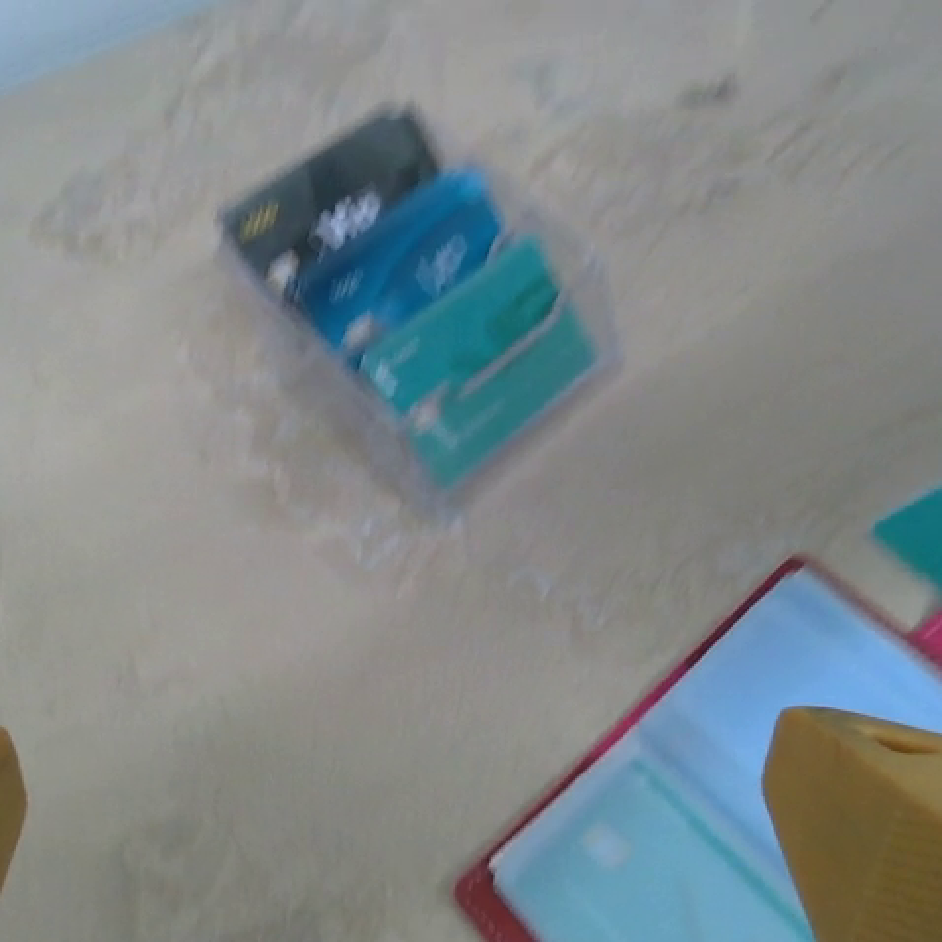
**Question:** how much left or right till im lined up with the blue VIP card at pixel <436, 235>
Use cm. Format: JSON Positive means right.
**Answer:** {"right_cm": 1.9}

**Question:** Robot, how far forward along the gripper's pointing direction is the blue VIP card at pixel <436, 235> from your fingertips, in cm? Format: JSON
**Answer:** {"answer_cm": 22.8}

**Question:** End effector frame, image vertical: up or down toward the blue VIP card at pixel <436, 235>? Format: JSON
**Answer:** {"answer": "up"}

